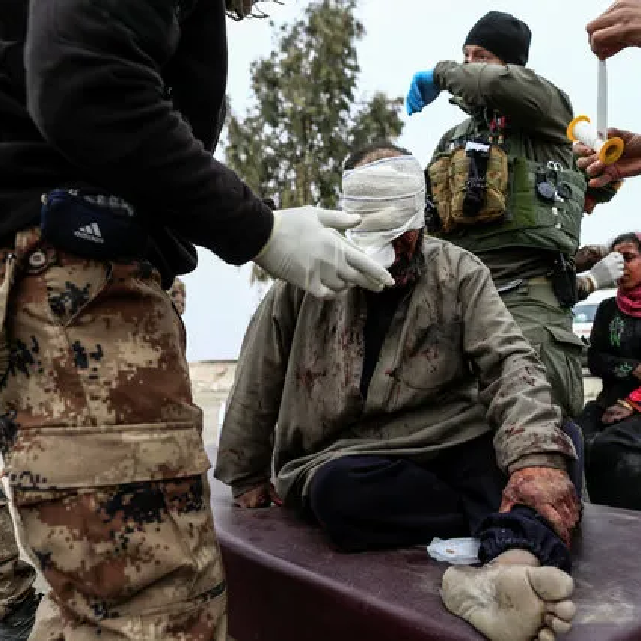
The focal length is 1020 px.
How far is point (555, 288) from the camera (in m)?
2.723
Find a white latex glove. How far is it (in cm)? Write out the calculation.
Position in the image: (318, 252)
Opposite edges: (272, 233), (392, 282)
Size in the image = √((392 - 272)² + (282 - 233)²) = 130 px
Physical size ≈ 18.8 cm
Depth = focal length · physical size / size in the image = 1020 · 18.8 / 130 = 147.5 cm
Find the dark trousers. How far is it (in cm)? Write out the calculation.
Position in the image: (429, 504)
Opposite edges: (311, 489), (558, 537)
Size in the image = √((558 - 311)² + (537 - 489)²) = 252 px
Physical size ≈ 47.4 cm
Depth = focal length · physical size / size in the image = 1020 · 47.4 / 252 = 191.9 cm
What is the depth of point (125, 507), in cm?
132.0
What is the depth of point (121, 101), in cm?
127.5
